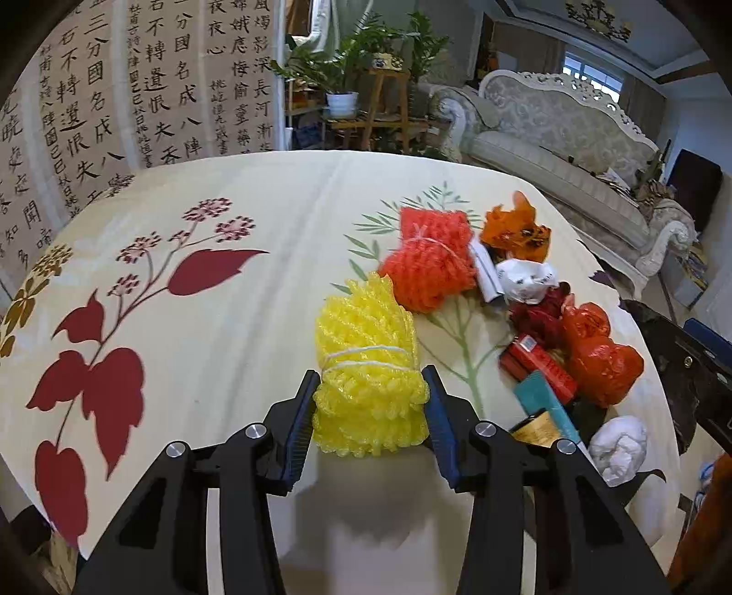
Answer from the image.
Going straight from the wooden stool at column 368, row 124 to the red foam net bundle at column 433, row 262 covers 129.1 centimeters.
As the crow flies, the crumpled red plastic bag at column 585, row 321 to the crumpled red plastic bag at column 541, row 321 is 3.5 centimeters.
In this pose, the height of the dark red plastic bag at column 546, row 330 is 2.9 centimeters.
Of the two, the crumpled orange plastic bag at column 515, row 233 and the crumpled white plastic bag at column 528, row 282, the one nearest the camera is the crumpled white plastic bag.
